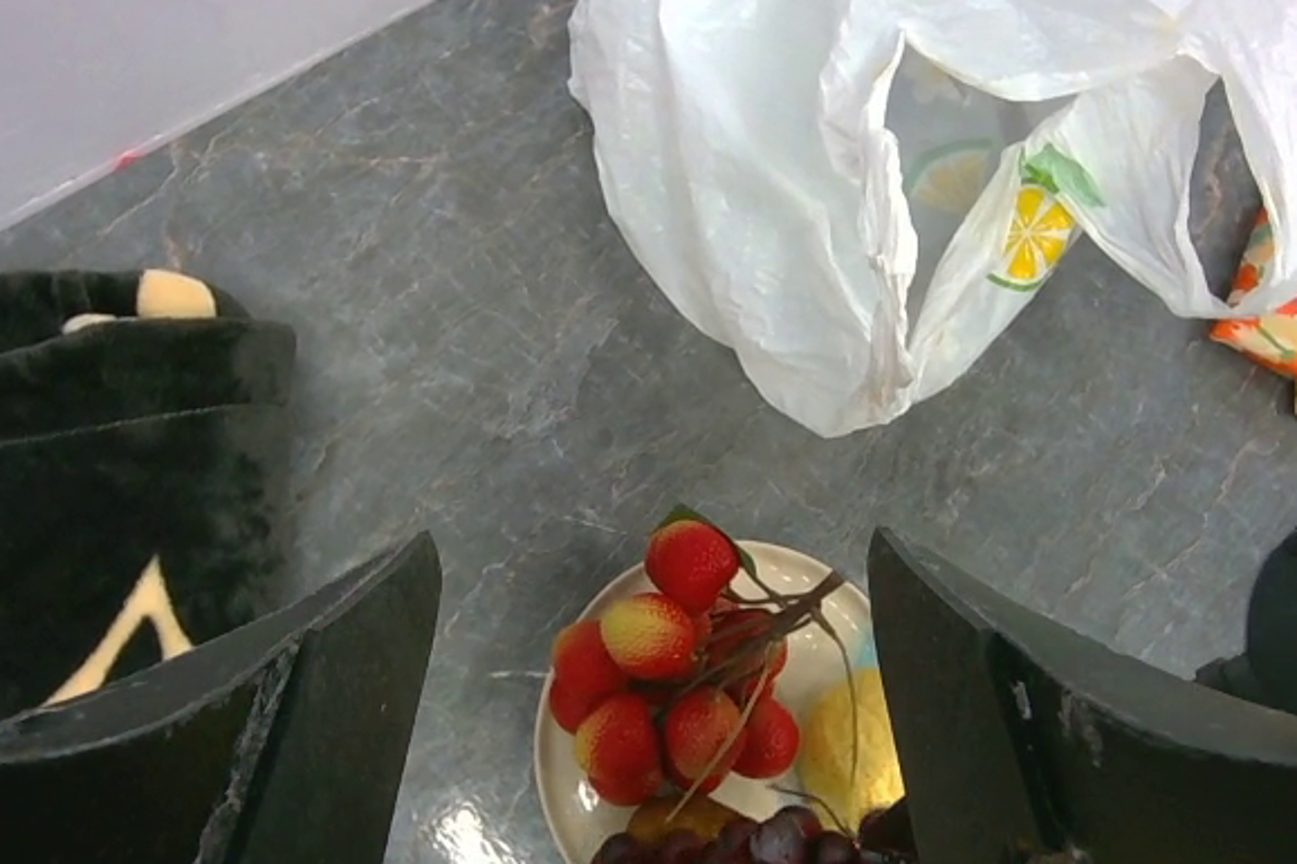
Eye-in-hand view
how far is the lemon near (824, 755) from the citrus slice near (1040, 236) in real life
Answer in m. 0.297m
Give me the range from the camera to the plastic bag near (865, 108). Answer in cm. 32.1cm
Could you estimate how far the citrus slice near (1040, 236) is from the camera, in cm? 47.8cm
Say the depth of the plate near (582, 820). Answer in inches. 17.4in
